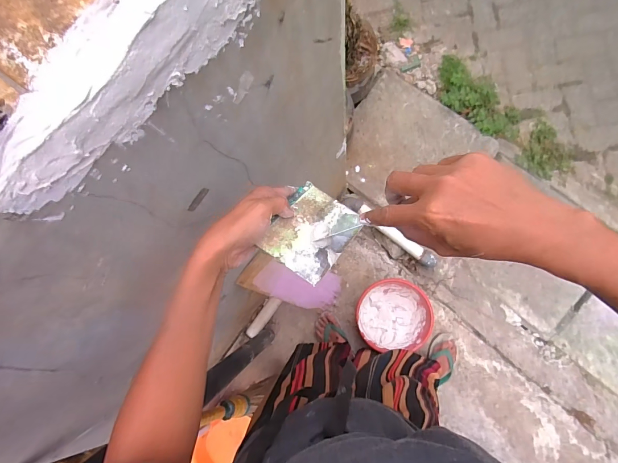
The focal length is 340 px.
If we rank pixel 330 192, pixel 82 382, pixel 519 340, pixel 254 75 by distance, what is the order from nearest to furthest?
pixel 254 75 < pixel 82 382 < pixel 330 192 < pixel 519 340

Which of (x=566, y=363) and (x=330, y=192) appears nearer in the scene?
(x=330, y=192)

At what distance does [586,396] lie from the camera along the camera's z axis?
3.986ft

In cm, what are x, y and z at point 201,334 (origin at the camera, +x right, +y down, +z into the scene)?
(-10.2, 9.8, 31.9)

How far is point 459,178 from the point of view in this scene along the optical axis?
0.238 metres

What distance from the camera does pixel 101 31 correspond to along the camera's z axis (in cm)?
21.0

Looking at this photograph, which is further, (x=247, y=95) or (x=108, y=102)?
(x=247, y=95)

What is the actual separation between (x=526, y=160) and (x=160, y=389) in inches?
56.29

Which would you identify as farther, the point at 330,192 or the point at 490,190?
the point at 330,192

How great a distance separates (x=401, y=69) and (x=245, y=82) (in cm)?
127.4

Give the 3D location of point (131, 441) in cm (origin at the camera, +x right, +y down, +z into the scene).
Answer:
(-15.0, 17.8, 28.3)

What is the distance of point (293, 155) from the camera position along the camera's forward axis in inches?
22.80

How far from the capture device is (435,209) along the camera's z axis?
0.238 meters

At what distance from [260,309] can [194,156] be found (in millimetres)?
937

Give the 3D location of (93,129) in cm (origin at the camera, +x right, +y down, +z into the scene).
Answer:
(-14.2, -6.7, 22.0)

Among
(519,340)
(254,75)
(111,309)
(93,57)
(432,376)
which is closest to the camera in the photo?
(93,57)

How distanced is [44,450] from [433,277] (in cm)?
115.8

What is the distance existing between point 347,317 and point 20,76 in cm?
113.2

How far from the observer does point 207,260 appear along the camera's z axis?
0.310m

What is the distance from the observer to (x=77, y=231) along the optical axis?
0.266 meters

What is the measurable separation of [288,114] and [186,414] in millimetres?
376

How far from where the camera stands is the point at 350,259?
48.38 inches

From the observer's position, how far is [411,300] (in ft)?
3.805
